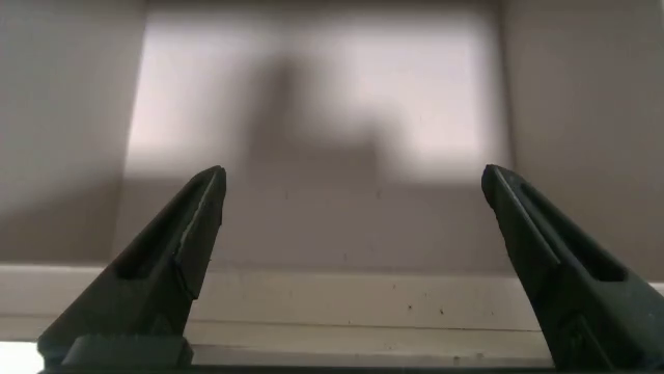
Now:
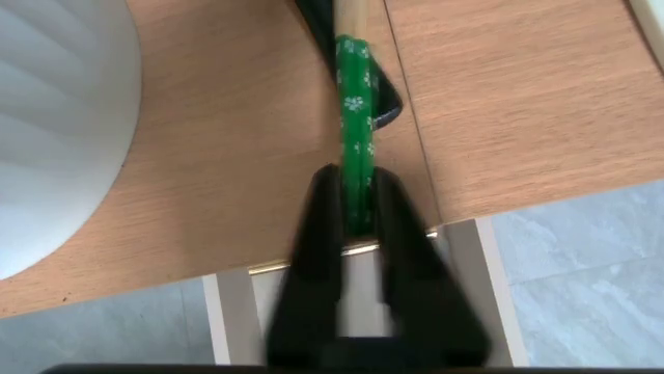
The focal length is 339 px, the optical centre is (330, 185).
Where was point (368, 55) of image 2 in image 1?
out of view
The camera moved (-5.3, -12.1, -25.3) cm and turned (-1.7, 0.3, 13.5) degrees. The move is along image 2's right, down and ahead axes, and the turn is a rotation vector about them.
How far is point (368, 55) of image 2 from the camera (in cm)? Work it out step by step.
Same point in image 1: out of view, so can't triangulate
Depth by eye ≈ 12.9 cm
